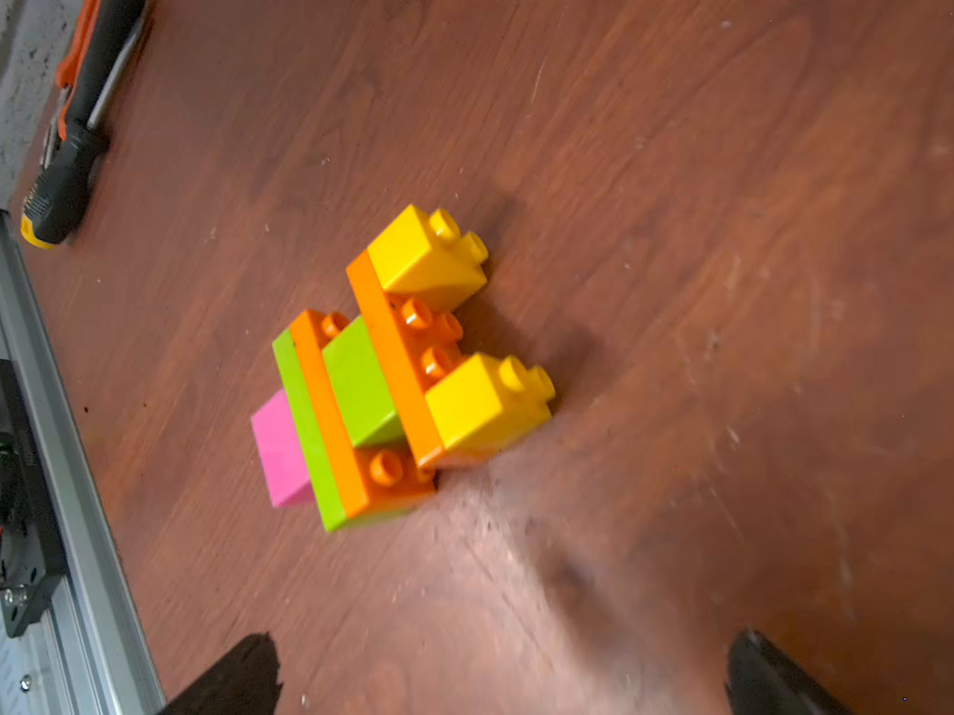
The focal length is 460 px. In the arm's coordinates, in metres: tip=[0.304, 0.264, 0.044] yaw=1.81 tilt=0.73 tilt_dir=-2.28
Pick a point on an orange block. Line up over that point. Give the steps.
Orange block: at (415, 335)
Where the gripper would land: (565, 612)
Error right in the image: about -0.039 m
Error up in the image: about 0.072 m
Image right, in the arm's axes = (cos(yaw), sin(yaw)) = (cos(1.81), sin(1.81)) = (-0.237, 0.972)
Image up, in the arm's axes = (-sin(yaw), cos(yaw)) = (-0.972, -0.237)
Move = error right * image right + error up * image up = -0.039 * (-0.237, 0.972) + 0.072 * (-0.972, -0.237) = (-0.061, -0.055) m
Goal = tip + move = (0.304, 0.264) + (-0.061, -0.055) = (0.243, 0.209) m
Length of the move = sqrt((-0.061)^2 + (-0.055)^2) = 0.082 m
Already lined up (within 0.02 m)? 0.082 >= 0.02, so no
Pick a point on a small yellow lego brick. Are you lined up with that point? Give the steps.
Small yellow lego brick: at (424, 256)
Where the gripper would land: (565, 612)
Error right in the image: about -0.033 m
Error up in the image: about 0.092 m
Image right, in the arm's axes = (cos(yaw), sin(yaw)) = (cos(1.81), sin(1.81)) = (-0.237, 0.972)
Image up, in the arm's axes = (-sin(yaw), cos(yaw)) = (-0.972, -0.237)
Move = error right * image right + error up * image up = -0.033 * (-0.237, 0.972) + 0.092 * (-0.972, -0.237) = (-0.082, -0.054) m
Goal = tip + move = (0.304, 0.264) + (-0.082, -0.054) = (0.222, 0.210) m
Length of the move = sqrt((-0.082)^2 + (-0.054)^2) = 0.098 m
Lined up (within 0.02 m)? 0.098 >= 0.02, so no
